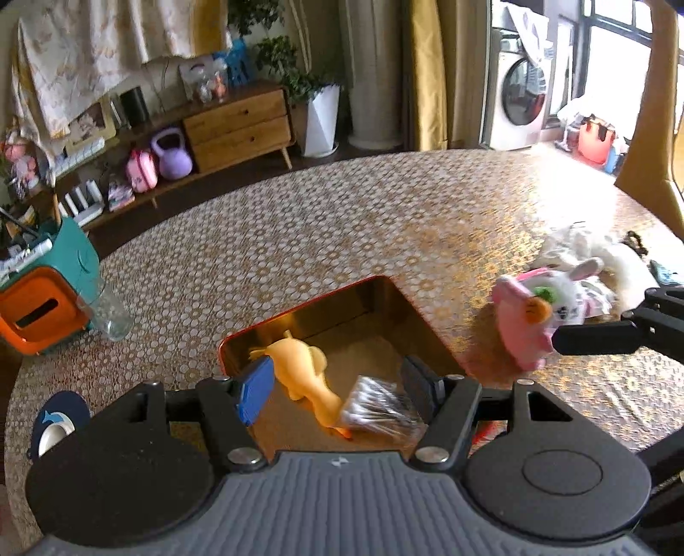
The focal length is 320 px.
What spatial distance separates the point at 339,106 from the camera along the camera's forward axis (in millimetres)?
1662

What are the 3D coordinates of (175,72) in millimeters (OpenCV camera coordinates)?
(-873, -1137, 1269)

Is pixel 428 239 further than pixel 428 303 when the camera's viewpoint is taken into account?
Yes

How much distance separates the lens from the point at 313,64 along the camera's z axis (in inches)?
56.07

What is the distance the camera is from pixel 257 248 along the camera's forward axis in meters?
0.467

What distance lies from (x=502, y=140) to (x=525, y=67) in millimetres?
523

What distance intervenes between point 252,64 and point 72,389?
5.669 ft

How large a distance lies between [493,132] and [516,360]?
180.3cm

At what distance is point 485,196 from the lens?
0.515 meters

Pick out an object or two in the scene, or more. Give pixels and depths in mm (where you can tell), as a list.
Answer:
- tape roll (56, 427)
- yellow soft toy (303, 367): 282 mm
- empty glass (107, 312)

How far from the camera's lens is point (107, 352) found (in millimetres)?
356

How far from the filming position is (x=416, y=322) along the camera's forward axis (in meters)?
0.291

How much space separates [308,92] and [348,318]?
1.410 metres

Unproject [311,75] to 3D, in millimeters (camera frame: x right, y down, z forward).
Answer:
(-139, -1061, 1367)

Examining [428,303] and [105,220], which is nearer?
[428,303]

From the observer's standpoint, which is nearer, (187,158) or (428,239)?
(428,239)

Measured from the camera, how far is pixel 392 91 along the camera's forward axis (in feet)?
4.810

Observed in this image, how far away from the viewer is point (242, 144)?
142.7 cm
